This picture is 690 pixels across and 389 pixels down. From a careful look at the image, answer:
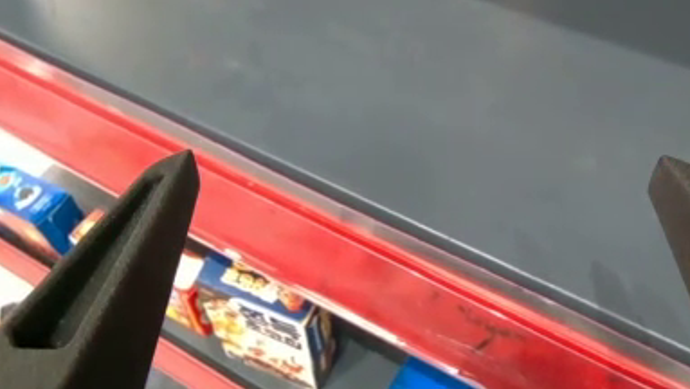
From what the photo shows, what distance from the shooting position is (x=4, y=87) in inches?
10.94

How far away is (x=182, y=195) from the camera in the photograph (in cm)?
11.6

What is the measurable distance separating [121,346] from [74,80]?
0.669ft

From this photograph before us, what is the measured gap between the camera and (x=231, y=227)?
24.4 centimetres

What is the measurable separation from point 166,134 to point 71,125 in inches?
2.02

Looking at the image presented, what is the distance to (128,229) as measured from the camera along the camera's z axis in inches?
3.96

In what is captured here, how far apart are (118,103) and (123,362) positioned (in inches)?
7.32

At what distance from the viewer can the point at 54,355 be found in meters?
0.076

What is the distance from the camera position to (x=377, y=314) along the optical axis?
0.221 meters

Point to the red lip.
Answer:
(409,272)

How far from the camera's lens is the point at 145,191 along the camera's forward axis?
0.108 m

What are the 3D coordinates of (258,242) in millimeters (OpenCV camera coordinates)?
(-34, 19, 239)

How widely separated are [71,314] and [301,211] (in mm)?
143

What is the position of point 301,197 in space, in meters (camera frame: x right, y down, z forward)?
(-0.016, 0.001, 0.227)

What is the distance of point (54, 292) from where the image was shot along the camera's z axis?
0.285 feet
